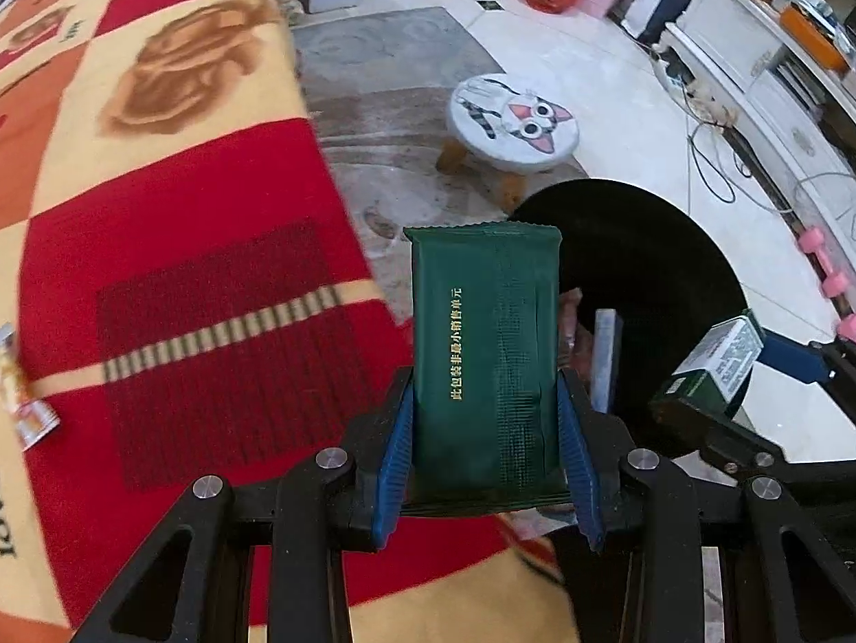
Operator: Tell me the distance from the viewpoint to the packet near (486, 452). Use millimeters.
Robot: 106 millimeters
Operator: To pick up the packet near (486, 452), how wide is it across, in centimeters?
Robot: 3.8 centimeters
